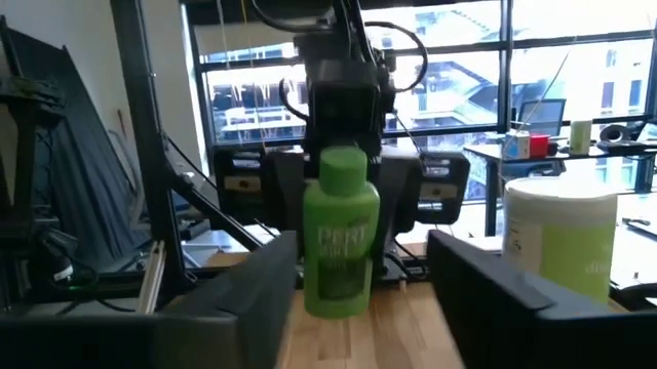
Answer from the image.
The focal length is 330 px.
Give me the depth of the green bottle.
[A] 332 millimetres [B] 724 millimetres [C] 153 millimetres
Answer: C
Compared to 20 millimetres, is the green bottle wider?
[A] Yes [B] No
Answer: A
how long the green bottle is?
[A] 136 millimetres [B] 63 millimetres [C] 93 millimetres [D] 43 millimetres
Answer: C
